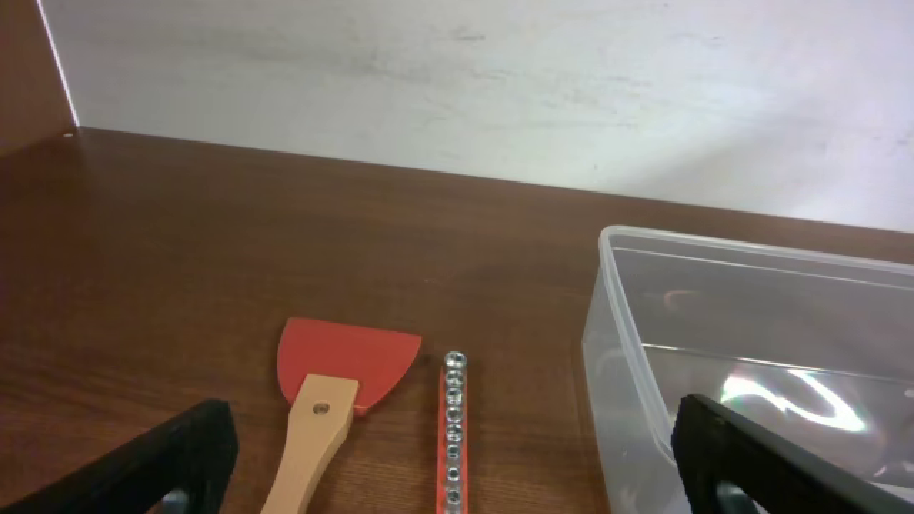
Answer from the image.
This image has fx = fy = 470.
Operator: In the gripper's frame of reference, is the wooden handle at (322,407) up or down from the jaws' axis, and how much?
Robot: The up/down move of the end effector in its own frame that lines it up with the wooden handle at (322,407) is 12.9 cm down.
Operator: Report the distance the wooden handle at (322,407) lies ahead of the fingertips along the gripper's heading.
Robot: Measured along the approach axis, the fingertips are short of the wooden handle at (322,407) by 13.7 cm.
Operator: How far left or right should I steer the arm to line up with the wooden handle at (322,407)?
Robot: The left/right displacement of the wooden handle at (322,407) relative to the tool tip is 8.0 cm to the left.
